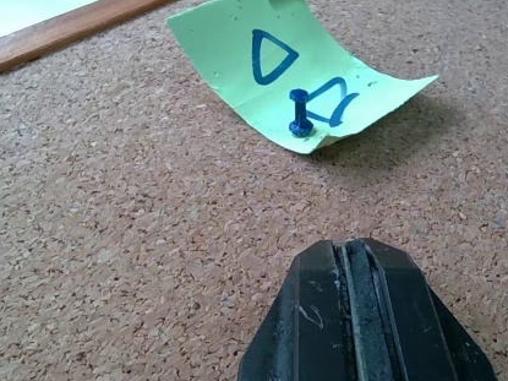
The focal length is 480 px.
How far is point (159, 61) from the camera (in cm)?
17.1
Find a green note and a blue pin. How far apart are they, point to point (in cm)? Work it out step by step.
Green note: pixel (289, 75), depth ≈ 16.1 cm
Blue pin: pixel (299, 116), depth ≈ 14.2 cm
Offset across the image ≈ 1.9 cm
Depth offset = 16.1 - 14.2 = 1.9 cm
Straight-line distance = sqrt(offset across the image^2 + depth offset^2) = sqrt(1.9^2 + 1.9^2) = 2.7 cm
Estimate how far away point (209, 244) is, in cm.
11.6
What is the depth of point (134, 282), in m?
0.108
